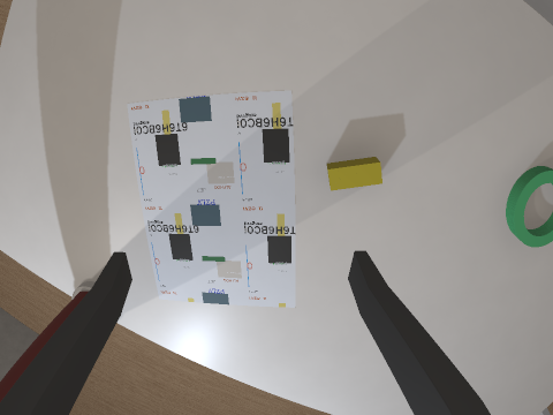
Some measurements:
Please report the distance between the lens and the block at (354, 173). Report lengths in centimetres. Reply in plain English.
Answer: The z-distance from the camera to the block at (354, 173) is 38.8 centimetres.
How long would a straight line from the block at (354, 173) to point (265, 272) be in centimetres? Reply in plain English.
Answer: The direct distance between the block at (354, 173) and point (265, 272) works out to 18.6 centimetres.
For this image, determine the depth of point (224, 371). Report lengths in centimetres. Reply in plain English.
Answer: The distance between the lens and point (224, 371) is 55.7 centimetres.
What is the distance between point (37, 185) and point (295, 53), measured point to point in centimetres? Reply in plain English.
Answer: As the crow flies, point (37, 185) to point (295, 53) is 43.4 centimetres.
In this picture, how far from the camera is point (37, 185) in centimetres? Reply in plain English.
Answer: From the viewpoint of this photo, point (37, 185) is 46.5 centimetres away.
